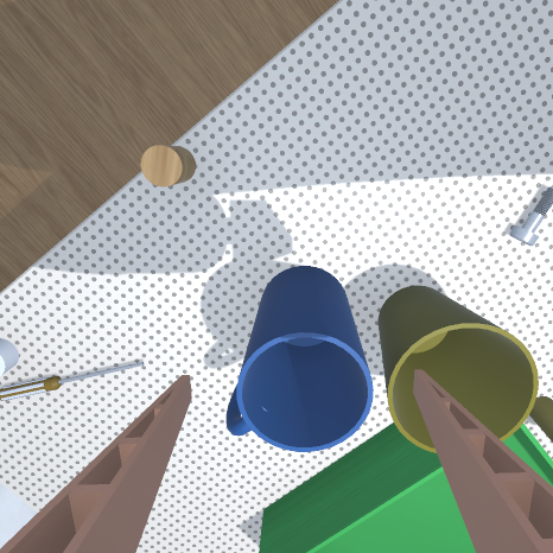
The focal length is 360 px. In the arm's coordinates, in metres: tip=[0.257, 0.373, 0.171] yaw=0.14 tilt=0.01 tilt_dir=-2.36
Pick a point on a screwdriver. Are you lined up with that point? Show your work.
Screwdriver: at (49, 383)
Where the gripper would land: (303, 260)
Offset right in the picture: about -0.219 m
Offset up in the picture: about -0.105 m
Picture right, in the arm's axes = (cos(yaw), sin(yaw)) = (cos(0.14), sin(0.14)) = (0.990, 0.140)
Picture up, in the arm's axes = (-sin(yaw), cos(yaw)) = (-0.140, 0.990)
Move = offset right * picture right + offset up * picture up = -0.219 * (0.990, 0.140) + (-0.105) * (-0.140, 0.990) = (-0.202, -0.135) m
Target = tip + move = (0.257, 0.373) + (-0.202, -0.135) = (0.055, 0.238) m
Length of the move = sqrt((-0.202)^2 + (-0.135)^2) = 0.243 m
Lined up (within 0.02 m)? 0.243 >= 0.02, so no
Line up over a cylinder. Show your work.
Cylinder: at (167, 165)
Where the gripper would land: (303, 260)
Offset right in the picture: about -0.092 m
Offset up in the picture: about 0.079 m
Picture right, in the arm's axes = (cos(yaw), sin(yaw)) = (cos(0.14), sin(0.14)) = (0.990, 0.140)
Picture up, in the arm's axes = (-sin(yaw), cos(yaw)) = (-0.140, 0.990)
Move = offset right * picture right + offset up * picture up = -0.092 * (0.990, 0.140) + 0.079 * (-0.140, 0.990) = (-0.102, 0.065) m
Target = tip + move = (0.257, 0.373) + (-0.102, 0.065) = (0.155, 0.438) m
Length of the move = sqrt((-0.102)^2 + 0.065^2) = 0.121 m
Already lined up (within 0.02 m)? 0.121 >= 0.02, so no
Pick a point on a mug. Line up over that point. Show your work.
Mug: at (303, 373)
Where the gripper would land: (303, 260)
Offset right in the picture: about -0.001 m
Offset up in the picture: about -0.077 m
Picture right, in the arm's axes = (cos(yaw), sin(yaw)) = (cos(0.14), sin(0.14)) = (0.990, 0.140)
Picture up, in the arm's axes = (-sin(yaw), cos(yaw)) = (-0.140, 0.990)
Move = offset right * picture right + offset up * picture up = -0.001 * (0.990, 0.140) + (-0.077) * (-0.140, 0.990) = (0.010, -0.076) m
Target = tip + move = (0.257, 0.373) + (0.010, -0.076) = (0.267, 0.297) m
Length of the move = sqrt(0.010^2 + (-0.076)^2) = 0.077 m
Already lined up (within 0.02 m)? 0.077 >= 0.02, so no
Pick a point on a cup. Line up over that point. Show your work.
Cup: at (453, 362)
Where the gripper would land: (303, 260)
Offset right in the picture: about 0.119 m
Offset up in the picture: about -0.077 m
Picture right, in the arm's axes = (cos(yaw), sin(yaw)) = (cos(0.14), sin(0.14)) = (0.990, 0.140)
Picture up, in the arm's axes = (-sin(yaw), cos(yaw)) = (-0.140, 0.990)
Move = offset right * picture right + offset up * picture up = 0.119 * (0.990, 0.140) + (-0.077) * (-0.140, 0.990) = (0.129, -0.060) m
Target = tip + move = (0.257, 0.373) + (0.129, -0.060) = (0.386, 0.313) m
Length of the move = sqrt(0.129^2 + (-0.060)^2) = 0.142 m
Already lined up (within 0.02 m)? 0.142 >= 0.02, so no
